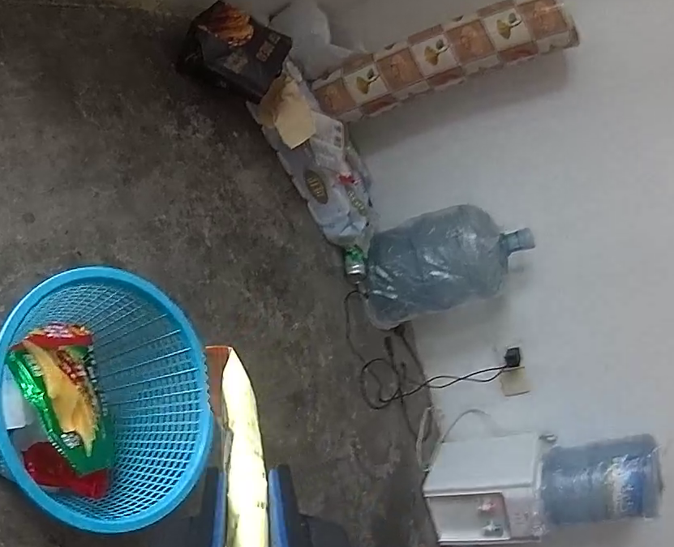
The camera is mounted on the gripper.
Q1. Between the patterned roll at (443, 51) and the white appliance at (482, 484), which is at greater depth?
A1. white appliance

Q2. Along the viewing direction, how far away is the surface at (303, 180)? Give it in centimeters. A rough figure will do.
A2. 120

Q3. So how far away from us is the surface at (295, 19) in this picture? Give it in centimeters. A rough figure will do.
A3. 119

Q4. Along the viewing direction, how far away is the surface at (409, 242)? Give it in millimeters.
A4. 1318

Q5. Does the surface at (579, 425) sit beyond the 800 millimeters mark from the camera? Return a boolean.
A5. true

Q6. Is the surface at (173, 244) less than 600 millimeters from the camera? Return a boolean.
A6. false

